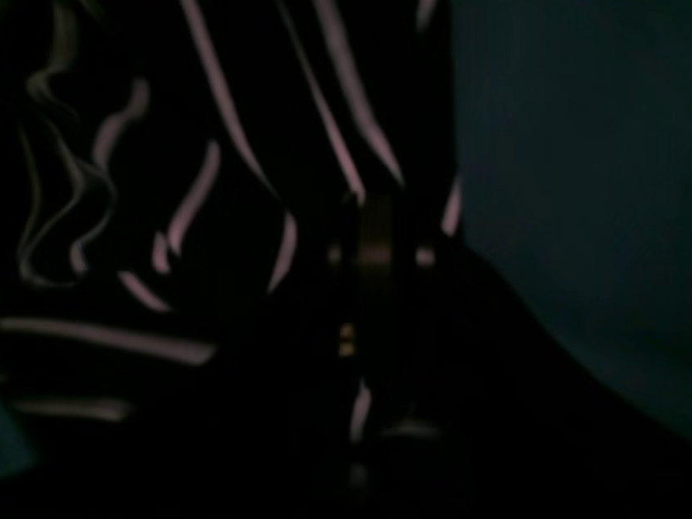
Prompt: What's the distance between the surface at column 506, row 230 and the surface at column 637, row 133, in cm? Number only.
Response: 3.8

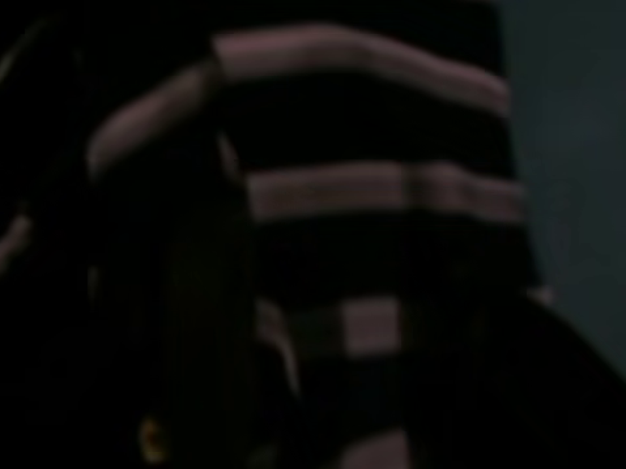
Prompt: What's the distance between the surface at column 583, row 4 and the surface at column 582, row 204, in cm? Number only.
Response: 5.3

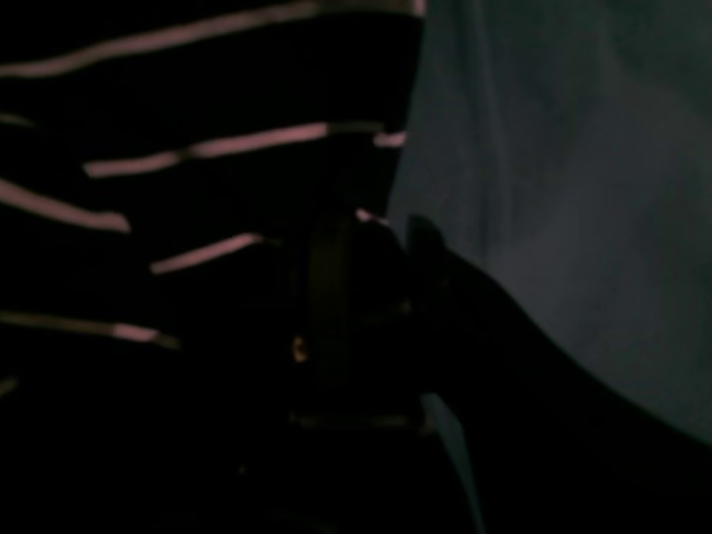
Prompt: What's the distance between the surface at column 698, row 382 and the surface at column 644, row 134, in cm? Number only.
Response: 10.0

